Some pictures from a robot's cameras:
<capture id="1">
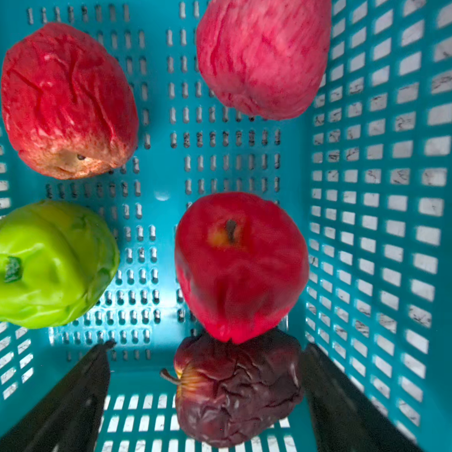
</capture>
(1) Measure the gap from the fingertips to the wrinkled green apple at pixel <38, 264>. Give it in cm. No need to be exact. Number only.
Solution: 10
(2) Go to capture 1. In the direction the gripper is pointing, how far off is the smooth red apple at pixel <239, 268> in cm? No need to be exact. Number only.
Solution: 3
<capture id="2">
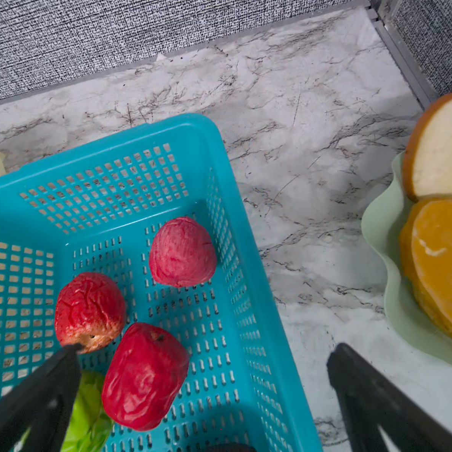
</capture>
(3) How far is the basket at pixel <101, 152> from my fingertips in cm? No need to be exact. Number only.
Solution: 22
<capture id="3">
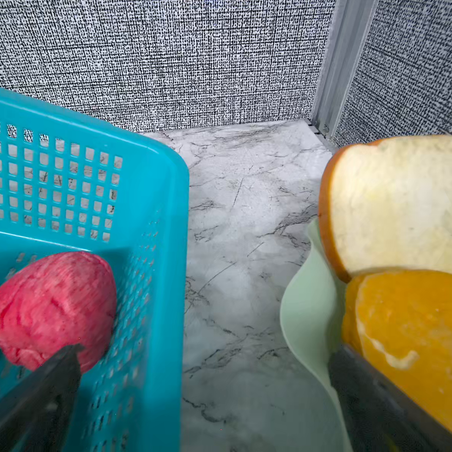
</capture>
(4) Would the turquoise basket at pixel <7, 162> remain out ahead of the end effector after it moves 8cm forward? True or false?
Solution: true
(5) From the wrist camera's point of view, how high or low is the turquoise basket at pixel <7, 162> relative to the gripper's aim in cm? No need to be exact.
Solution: up 4
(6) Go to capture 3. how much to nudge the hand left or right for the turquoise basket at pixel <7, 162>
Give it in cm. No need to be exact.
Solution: left 14
